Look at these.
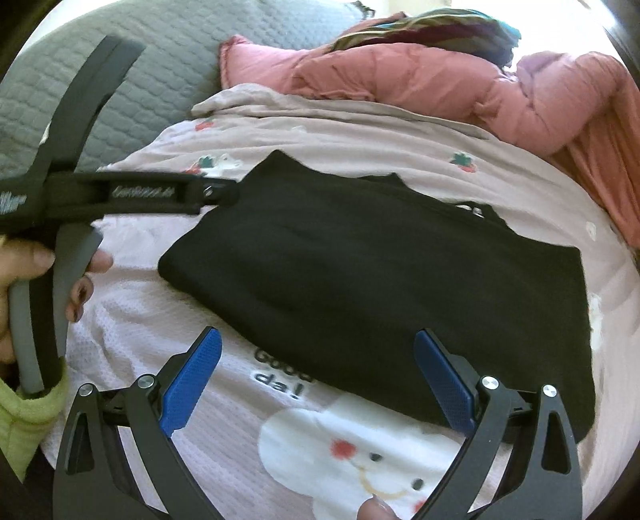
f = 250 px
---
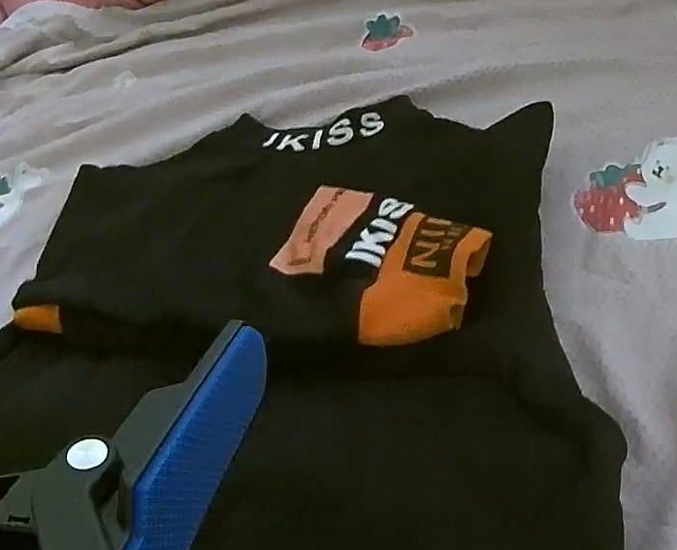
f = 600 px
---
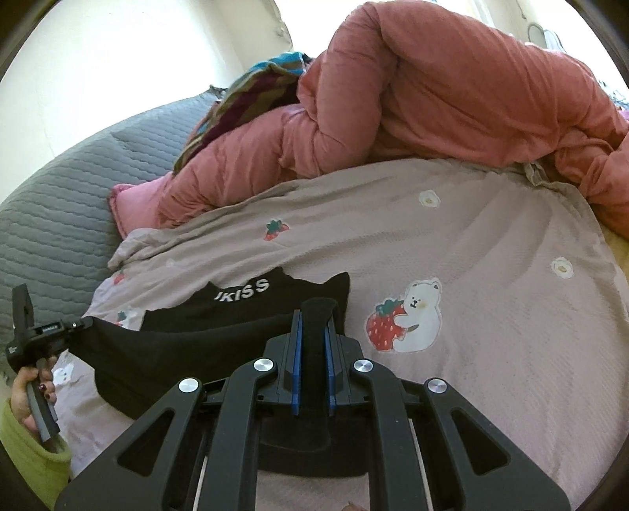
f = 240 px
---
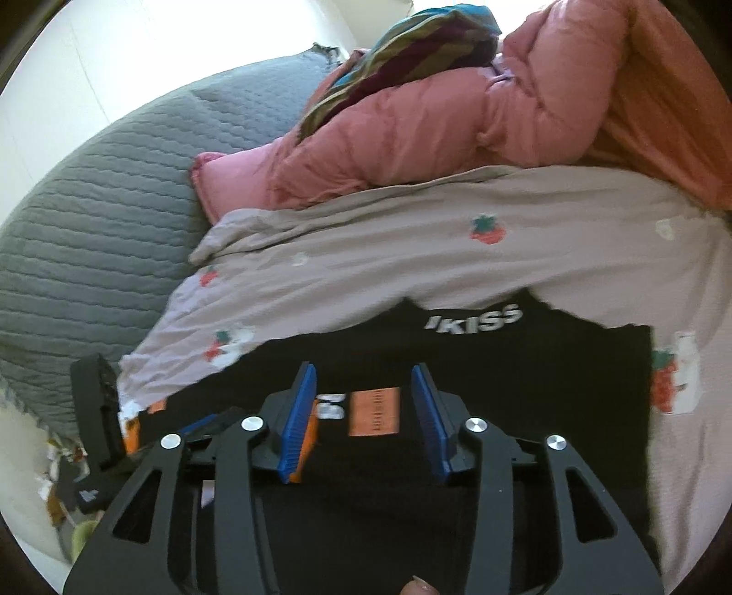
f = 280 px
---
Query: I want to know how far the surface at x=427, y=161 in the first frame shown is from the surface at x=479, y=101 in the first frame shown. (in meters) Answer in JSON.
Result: {"estimate_m": 0.233}
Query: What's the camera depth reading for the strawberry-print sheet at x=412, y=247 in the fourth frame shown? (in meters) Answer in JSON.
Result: {"estimate_m": 0.377}
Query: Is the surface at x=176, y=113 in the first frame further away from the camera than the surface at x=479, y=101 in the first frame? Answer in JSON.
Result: {"estimate": true}
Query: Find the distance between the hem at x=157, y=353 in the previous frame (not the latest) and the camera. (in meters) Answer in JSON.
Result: {"estimate_m": 0.190}
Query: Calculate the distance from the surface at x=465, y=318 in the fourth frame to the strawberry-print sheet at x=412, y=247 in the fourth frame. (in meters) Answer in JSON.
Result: {"estimate_m": 0.143}
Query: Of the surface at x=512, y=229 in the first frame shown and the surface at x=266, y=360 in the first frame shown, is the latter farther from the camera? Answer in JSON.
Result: {"estimate": false}
